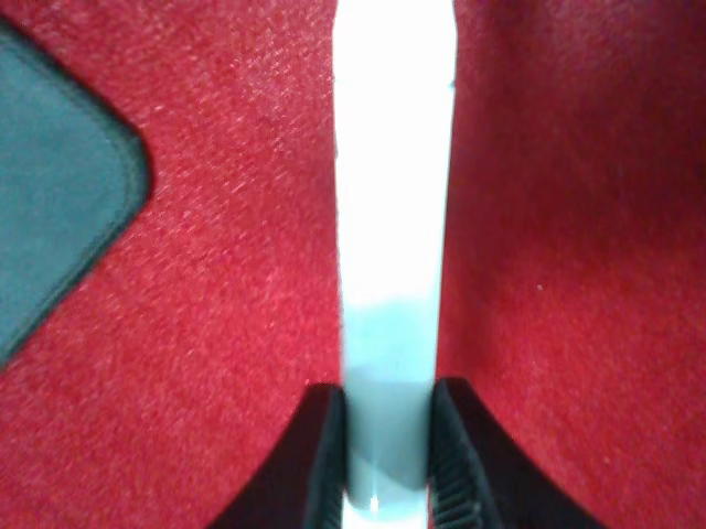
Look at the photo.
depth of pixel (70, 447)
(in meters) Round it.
0.22 meters, roughly.
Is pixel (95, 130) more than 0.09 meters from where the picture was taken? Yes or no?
Yes.
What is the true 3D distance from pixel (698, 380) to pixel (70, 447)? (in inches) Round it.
Roughly 8 inches.
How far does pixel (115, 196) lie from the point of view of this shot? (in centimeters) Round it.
Roughly 19 centimeters from the viewpoint.
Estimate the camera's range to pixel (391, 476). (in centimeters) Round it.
11 centimeters, roughly.
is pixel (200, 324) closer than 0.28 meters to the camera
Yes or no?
Yes.
